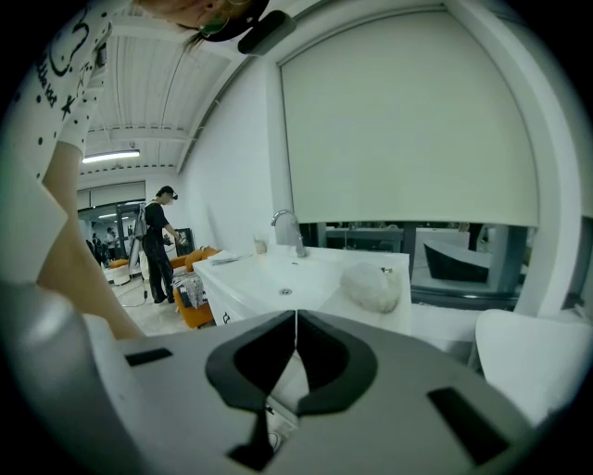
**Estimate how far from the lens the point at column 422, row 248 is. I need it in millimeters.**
1096

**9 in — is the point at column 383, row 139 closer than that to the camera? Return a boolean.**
False

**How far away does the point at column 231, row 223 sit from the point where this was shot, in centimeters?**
125.0

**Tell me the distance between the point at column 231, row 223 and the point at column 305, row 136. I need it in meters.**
0.978

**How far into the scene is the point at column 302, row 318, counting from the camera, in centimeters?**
9.2

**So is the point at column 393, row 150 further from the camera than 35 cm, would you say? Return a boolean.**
True

